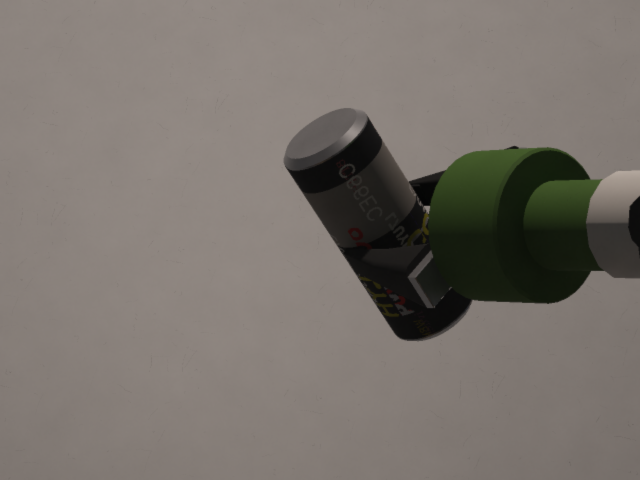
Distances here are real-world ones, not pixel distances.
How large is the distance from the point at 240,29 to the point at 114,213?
1.005 feet

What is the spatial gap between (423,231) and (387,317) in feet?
0.191

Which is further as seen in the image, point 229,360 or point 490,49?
point 490,49

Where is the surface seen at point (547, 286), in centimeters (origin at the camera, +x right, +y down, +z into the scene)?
(11.5, 2.4, 92.1)

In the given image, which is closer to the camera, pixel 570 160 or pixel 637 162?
pixel 570 160

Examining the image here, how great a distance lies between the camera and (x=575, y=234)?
0.879 meters

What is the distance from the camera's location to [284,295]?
210.7 centimetres

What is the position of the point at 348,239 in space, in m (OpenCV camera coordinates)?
(0.016, 0.000, 1.002)

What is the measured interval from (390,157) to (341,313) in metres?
1.106

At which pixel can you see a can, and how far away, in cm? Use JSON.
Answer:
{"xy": [368, 209], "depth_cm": 99.0}

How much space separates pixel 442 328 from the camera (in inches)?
40.36

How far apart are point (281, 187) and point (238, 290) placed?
5.84 inches

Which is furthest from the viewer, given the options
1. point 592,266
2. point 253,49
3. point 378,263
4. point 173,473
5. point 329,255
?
point 253,49

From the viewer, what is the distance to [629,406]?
6.727 feet

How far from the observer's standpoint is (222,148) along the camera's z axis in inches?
86.75

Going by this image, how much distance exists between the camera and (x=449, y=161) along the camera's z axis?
86.74 inches

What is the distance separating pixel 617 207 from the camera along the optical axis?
85.5cm

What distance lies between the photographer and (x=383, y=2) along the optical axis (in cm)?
231.7
